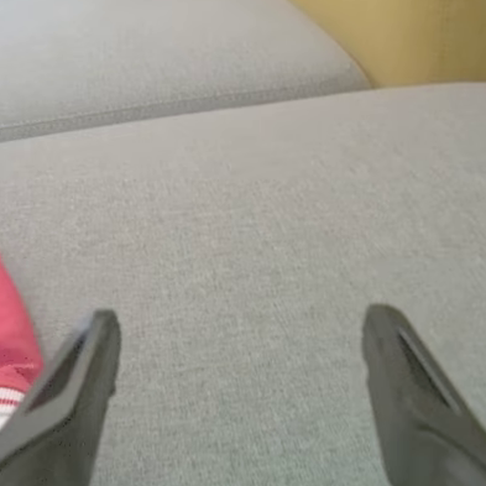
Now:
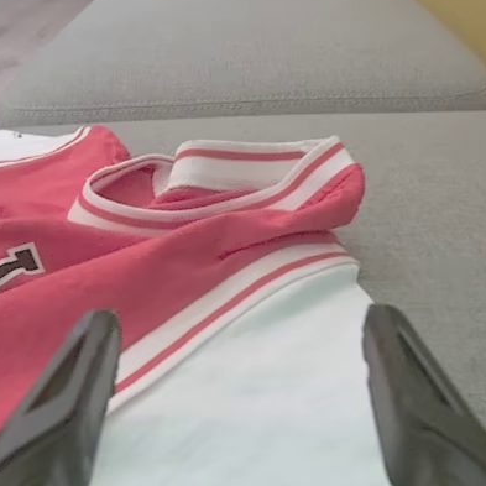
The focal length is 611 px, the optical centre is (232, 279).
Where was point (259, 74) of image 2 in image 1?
[135, 82]
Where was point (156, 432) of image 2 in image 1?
hidden
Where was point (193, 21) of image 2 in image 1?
[68, 37]
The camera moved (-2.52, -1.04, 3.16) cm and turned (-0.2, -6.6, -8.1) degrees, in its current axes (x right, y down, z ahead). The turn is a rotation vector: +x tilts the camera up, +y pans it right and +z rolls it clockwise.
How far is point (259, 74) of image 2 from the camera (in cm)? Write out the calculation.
In image 1: (135, 82)
Lens distortion: small
Without the rotation = (135, 82) rotated by (0.2, 6.6, 8.1) degrees = (234, 75)
Parallax in x = 234 − 259 = -25 px
Pixels from centre = 234 − 232 = 2 px
Depth = (focal length × move right − pixels from centre × move ahead) ÷ parallax = (611 × (-2.52) − 2 × 3.16) ÷ (-25) = (-1539.72 − 6.32) ÷ (-25) = -1546.04 ÷ (-25) = 61.8 cm
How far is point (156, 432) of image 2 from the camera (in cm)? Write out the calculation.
In image 1: hidden, so can't triangulate
Depth by eye ≈ 19.5 cm
